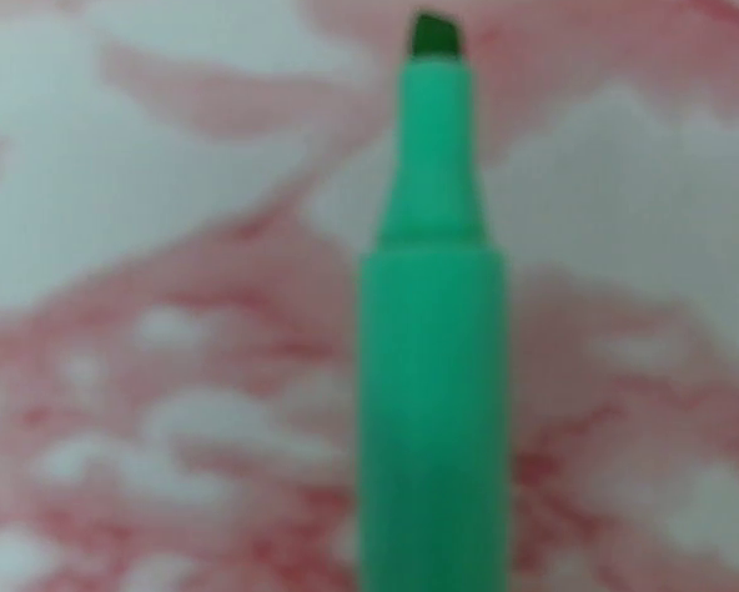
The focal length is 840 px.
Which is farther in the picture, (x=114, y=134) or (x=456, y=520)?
(x=114, y=134)

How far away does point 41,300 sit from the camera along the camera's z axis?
5.03 inches

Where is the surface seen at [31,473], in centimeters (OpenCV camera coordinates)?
(-5.5, 2.8, 12.5)

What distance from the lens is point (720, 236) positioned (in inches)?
5.27

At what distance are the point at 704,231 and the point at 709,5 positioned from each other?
1.72 inches

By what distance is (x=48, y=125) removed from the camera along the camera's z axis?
0.131 m

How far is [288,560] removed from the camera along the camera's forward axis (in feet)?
0.410

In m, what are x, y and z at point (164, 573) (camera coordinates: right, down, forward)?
(-0.033, 0.044, 0.124)

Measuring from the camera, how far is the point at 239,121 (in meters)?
0.132

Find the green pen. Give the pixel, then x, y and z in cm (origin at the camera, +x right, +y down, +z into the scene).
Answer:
(431, 395), at (0.6, 0.9, 7.7)

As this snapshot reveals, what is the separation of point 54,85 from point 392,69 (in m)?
0.058

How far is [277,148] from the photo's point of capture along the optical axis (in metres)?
0.132

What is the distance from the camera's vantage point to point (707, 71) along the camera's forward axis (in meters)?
0.137

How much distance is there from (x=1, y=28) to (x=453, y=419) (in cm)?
11.0

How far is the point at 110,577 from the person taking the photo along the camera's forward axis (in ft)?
0.405

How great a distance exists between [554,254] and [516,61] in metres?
0.033

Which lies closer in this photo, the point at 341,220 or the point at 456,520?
the point at 456,520
